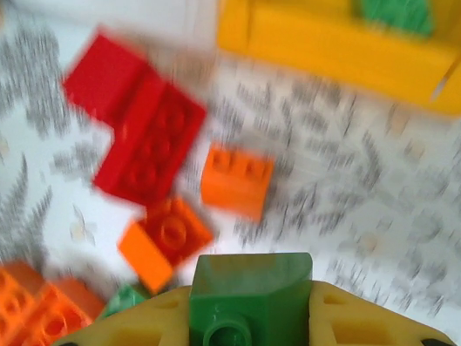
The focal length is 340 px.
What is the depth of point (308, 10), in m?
0.192
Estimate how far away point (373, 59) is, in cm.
14.9
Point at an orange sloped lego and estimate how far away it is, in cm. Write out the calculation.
Position in the image: (236, 175)
Edges: (203, 170), (267, 191)
Size in the image = sqrt((267 - 203)**2 + (191 - 170)**2) = 67 px
Real size ~ 3.2 cm
Distance = focal length * real size / size in the image = 340 * 3.2 / 67 = 16.2 cm
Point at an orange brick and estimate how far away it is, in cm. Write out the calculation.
Position in the image: (157, 242)
Edges: (133, 268), (193, 212)
Size in the image = sqrt((193 - 133)**2 + (268 - 212)**2) = 82 px
Real size ~ 4.0 cm
Distance = focal length * real size / size in the image = 340 * 4.0 / 82 = 16.6 cm
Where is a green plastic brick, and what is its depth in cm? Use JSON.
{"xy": [247, 299], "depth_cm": 7.2}
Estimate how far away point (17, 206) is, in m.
0.201
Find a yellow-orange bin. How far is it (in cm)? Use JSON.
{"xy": [287, 14], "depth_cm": 14.9}
